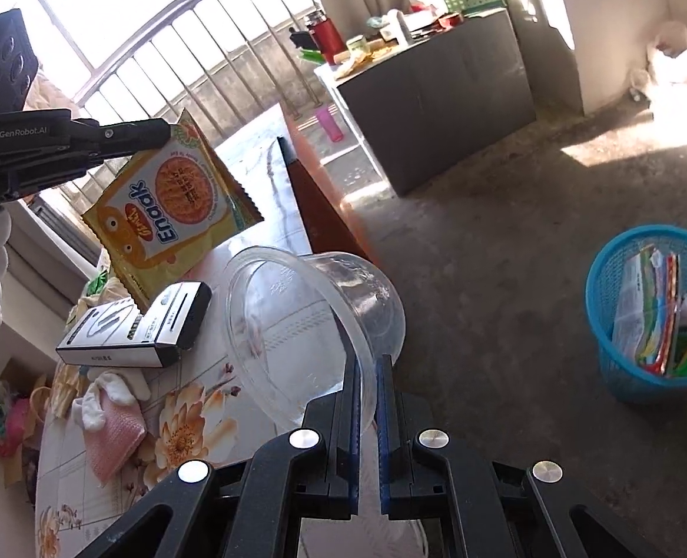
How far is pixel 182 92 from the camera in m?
1.783

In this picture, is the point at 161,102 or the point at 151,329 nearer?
the point at 151,329

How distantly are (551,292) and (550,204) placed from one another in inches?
10.19

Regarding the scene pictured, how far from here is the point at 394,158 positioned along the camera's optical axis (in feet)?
3.212

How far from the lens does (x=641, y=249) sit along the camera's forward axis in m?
0.378

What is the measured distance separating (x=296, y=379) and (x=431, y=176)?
38.77 inches

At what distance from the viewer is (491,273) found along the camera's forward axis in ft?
2.442

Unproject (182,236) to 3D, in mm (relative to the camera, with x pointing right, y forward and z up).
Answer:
(-115, 237, 30)

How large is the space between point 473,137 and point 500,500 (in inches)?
42.93

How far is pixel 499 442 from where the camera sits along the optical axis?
529mm

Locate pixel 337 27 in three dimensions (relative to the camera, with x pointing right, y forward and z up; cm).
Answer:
(-3.7, 93.9, 79.4)

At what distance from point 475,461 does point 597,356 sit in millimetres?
617

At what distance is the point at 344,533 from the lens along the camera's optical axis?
5.83 inches

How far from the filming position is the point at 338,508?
0.068 m

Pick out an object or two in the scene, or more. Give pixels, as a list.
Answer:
- clear plastic cup [305,317]

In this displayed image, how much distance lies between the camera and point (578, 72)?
774 mm

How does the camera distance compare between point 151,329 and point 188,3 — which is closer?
point 151,329

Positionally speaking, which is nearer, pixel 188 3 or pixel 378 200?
pixel 378 200
